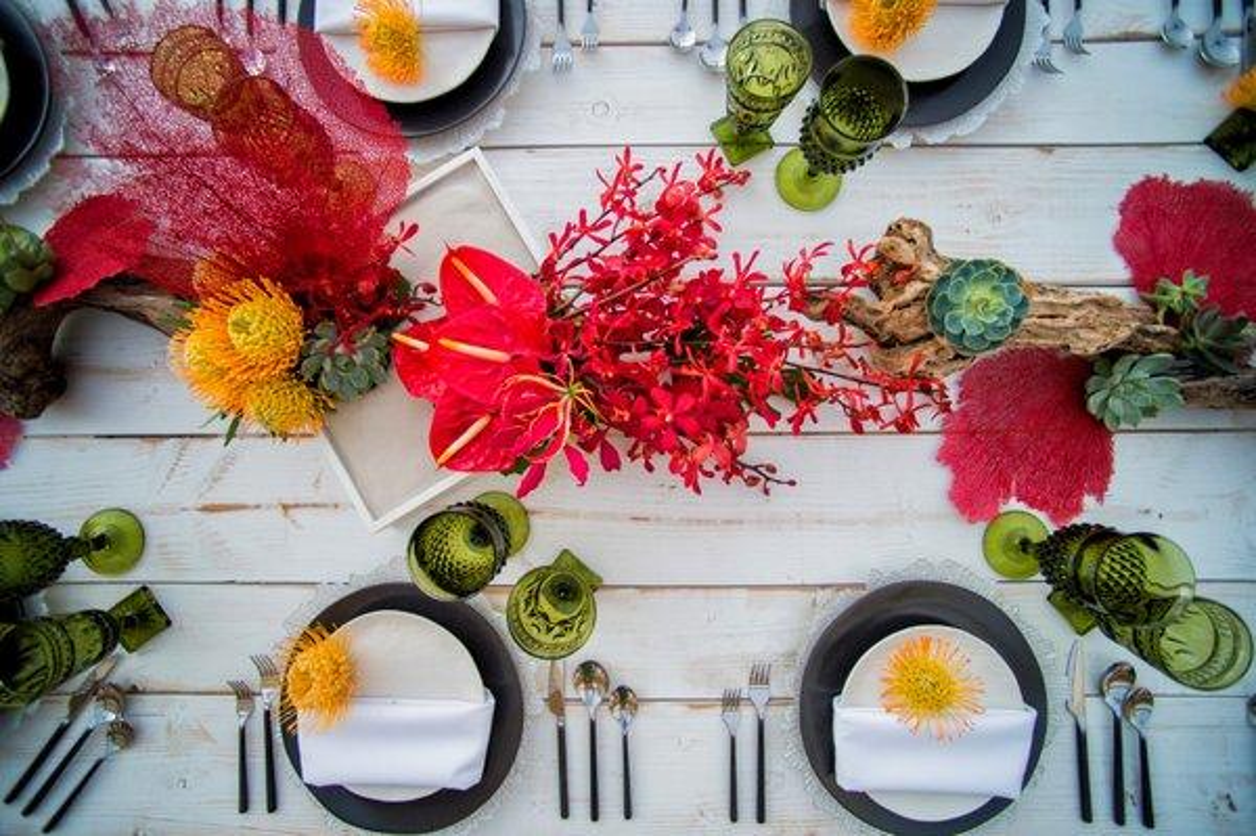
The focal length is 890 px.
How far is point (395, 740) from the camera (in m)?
1.152
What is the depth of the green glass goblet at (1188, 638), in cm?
106.2
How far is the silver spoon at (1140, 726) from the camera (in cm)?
120.1
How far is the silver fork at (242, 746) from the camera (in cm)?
124.7
